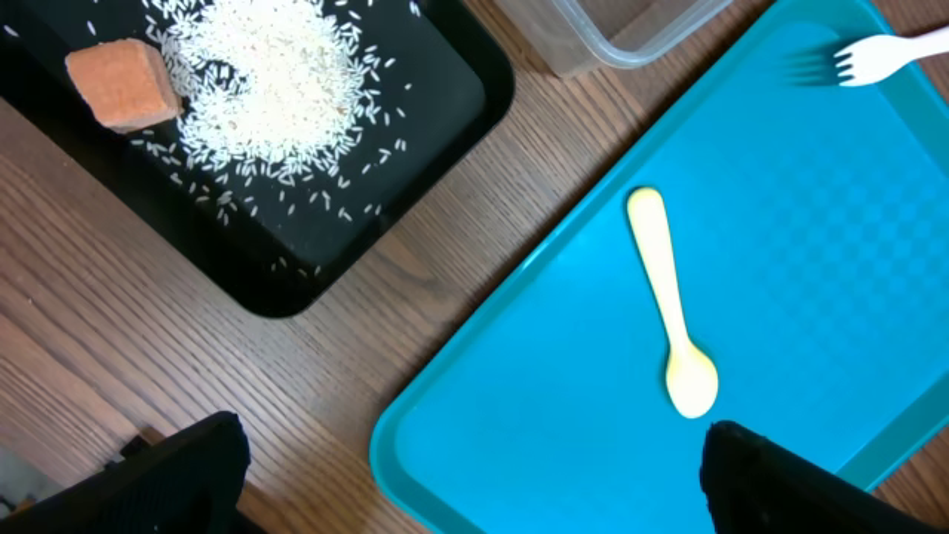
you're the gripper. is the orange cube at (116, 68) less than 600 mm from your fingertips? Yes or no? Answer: Yes
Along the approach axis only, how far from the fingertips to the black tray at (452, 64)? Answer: 22.3 cm
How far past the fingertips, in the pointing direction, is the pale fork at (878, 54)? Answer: 22.7 cm
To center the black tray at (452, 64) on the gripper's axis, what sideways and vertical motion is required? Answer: 1.3 cm to the left, 5.6 cm up
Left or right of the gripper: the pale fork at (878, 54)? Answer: Right
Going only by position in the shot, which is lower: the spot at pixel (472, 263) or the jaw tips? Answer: The jaw tips
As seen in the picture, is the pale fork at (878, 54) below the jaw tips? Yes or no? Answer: No
